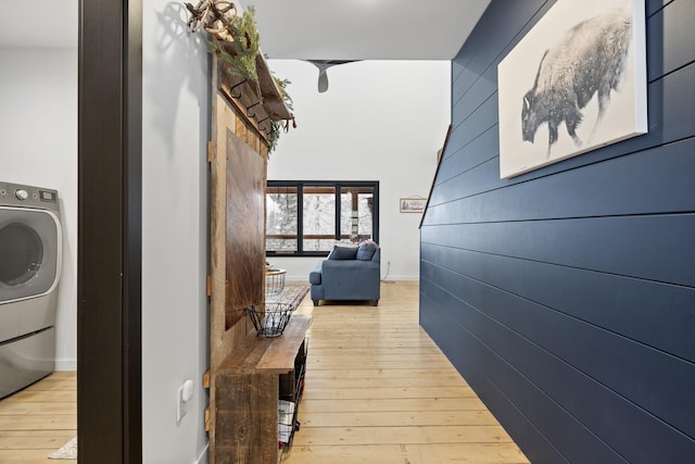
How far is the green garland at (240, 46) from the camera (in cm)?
135.3
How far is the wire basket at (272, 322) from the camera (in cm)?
193.9
